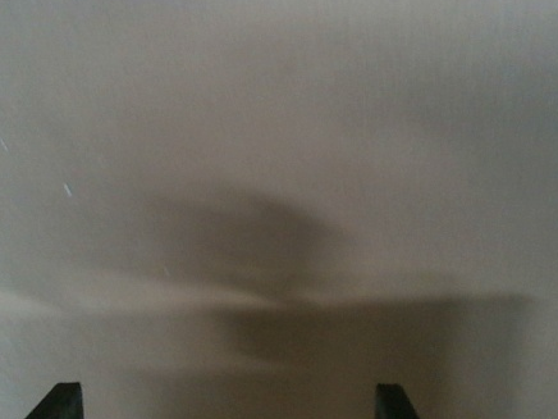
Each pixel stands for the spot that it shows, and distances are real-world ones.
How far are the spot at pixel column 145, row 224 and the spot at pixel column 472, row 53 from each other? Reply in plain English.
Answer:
About 12.3 cm apart.
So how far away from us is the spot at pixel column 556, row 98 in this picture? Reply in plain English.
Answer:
It's 16.0 cm away.
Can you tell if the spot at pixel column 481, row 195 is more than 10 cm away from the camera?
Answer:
yes
